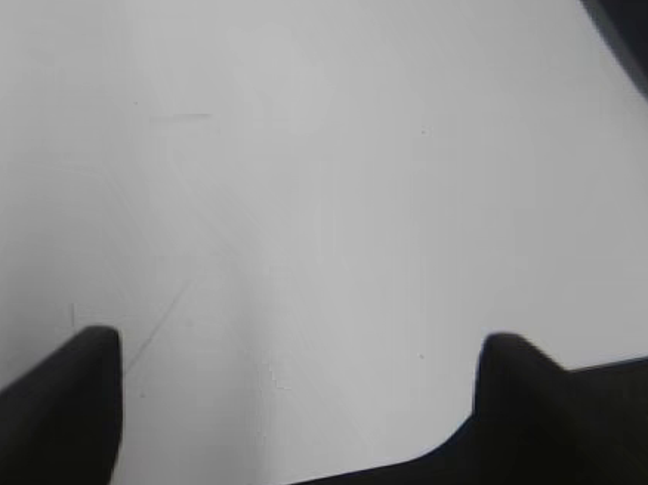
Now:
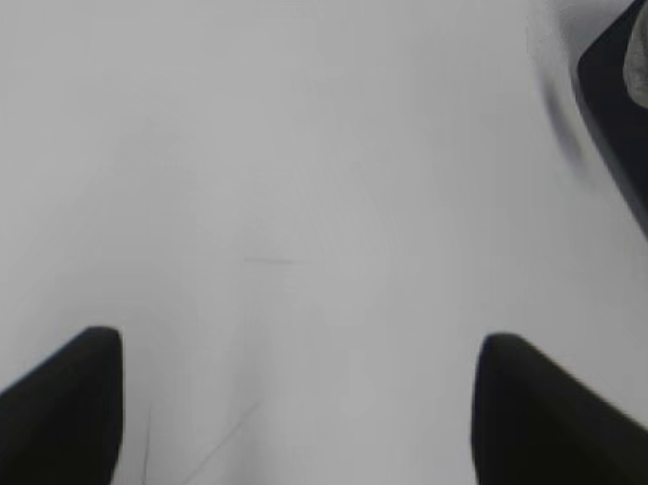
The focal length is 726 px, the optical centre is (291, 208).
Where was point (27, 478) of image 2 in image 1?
on the gripper
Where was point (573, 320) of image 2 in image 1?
[524, 135]
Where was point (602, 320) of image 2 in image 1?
[554, 129]
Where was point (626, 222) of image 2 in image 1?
[575, 12]
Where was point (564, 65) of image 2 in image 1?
out of view
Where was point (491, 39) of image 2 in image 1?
out of view
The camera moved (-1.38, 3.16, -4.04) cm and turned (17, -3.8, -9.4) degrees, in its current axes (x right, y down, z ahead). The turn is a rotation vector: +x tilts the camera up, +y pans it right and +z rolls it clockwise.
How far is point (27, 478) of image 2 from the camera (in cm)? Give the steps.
Same point in image 1: it moves with the camera, so can't triangulate
Depth ≈ 8.0 cm
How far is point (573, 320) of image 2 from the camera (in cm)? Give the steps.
Same point in image 1: (524, 135)
Lens distortion: small
Corrected for the turn = (524, 135) rotated by (-17, 3.8, 9.4) degrees = (576, 398)
Parallax in y = 398 - 320 = 78 px
Pixels from centre = 398 - 208 = 190 px
Depth = (focal length · move down - pixels from centre · move ahead) / parallax = (726 · 3.16 - 190 · (-4.04)) / 78 = (2294.16 - (-767.6)) / 78 = 3061.76 / 78 = 39.3 cm
